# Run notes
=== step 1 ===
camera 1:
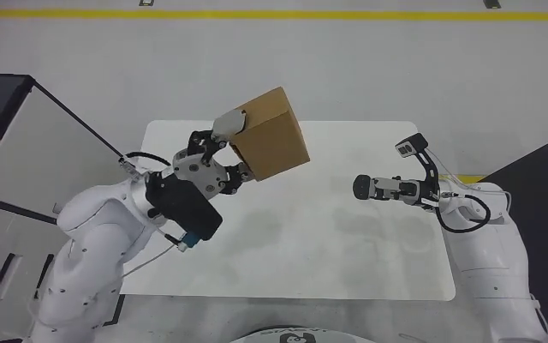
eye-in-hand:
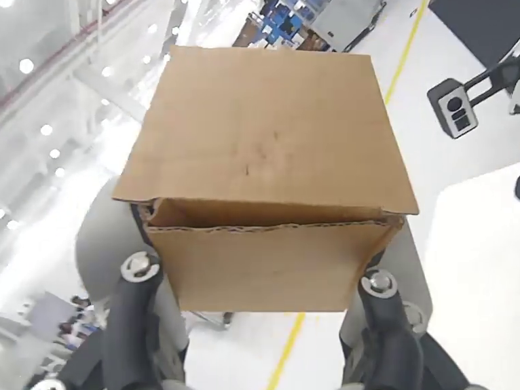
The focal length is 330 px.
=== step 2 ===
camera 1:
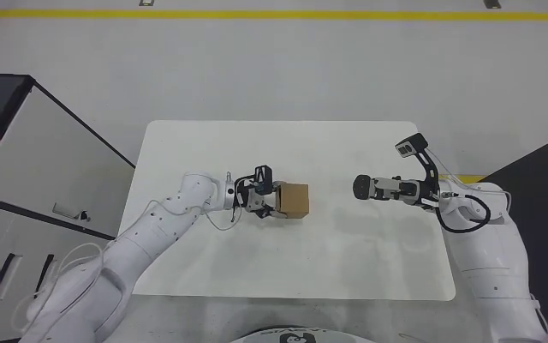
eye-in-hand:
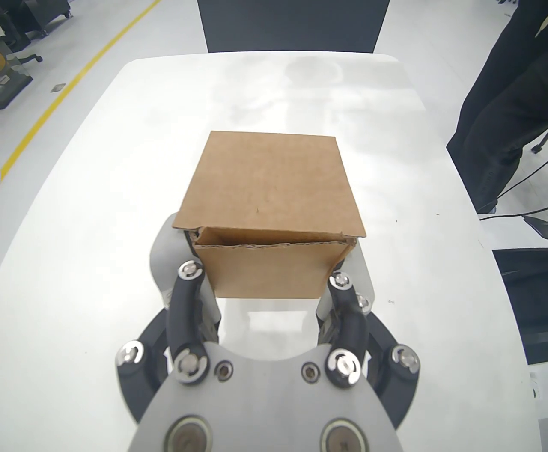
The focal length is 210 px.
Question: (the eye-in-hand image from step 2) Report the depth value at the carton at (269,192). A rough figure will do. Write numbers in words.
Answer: one hundred millimetres

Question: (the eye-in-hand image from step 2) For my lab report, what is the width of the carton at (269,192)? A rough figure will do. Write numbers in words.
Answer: eighty-two millimetres

